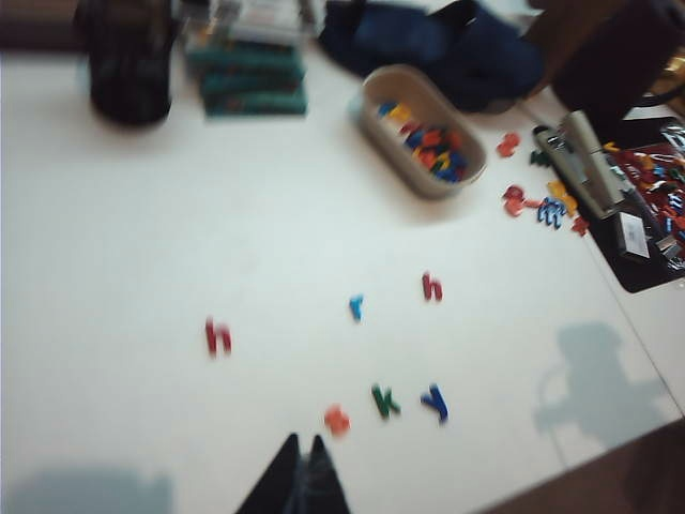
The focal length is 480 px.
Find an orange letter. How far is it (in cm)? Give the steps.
Pixel: (337, 421)
Edge pixels: (326, 409), (346, 434)
Span in the image = √((346 - 326)² + (434 - 409)²) = 32 px
Physical span ≈ 3.0 cm
Distance from the camera = focal length · physical span / span in the image = 480 · 3.0 / 32 = 45.0 cm
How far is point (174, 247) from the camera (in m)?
0.497
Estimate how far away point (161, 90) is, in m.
0.542
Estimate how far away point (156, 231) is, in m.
0.499
